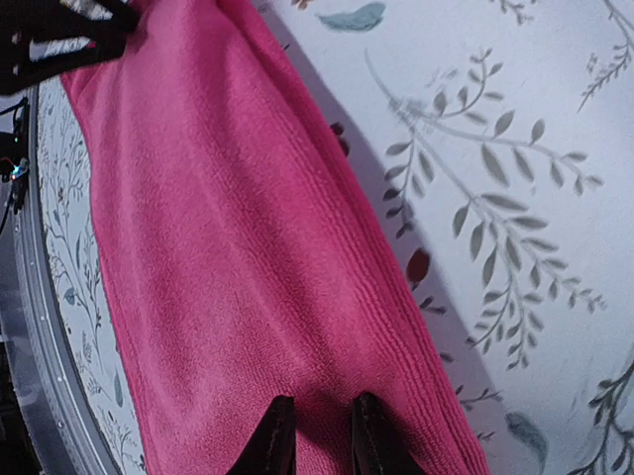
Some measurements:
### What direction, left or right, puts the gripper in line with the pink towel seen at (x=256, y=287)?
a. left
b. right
a

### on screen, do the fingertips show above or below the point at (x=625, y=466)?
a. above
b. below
a

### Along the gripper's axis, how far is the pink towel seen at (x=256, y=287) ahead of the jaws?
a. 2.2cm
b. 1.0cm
a

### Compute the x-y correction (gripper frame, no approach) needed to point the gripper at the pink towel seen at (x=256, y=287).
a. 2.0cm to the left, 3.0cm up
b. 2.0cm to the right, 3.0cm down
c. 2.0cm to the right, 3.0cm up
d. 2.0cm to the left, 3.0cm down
a

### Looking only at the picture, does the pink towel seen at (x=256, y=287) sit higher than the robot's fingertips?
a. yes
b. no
a

